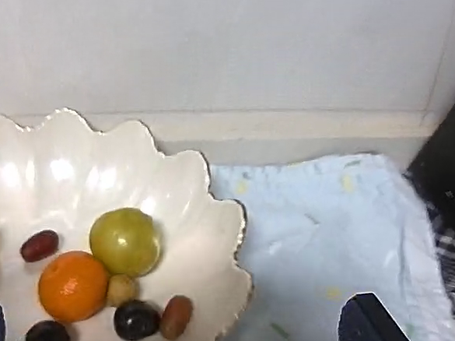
Pick the white scalloped bowl at 54,175 as your reference: is the green round fruit at 124,242 to the left or to the right in the frame? right
Compared to the green round fruit at 124,242, which way vertically is the white scalloped bowl at 54,175 in the image, down or up? up
width of the green round fruit at 124,242 more than 20 mm? Answer yes or no. Yes
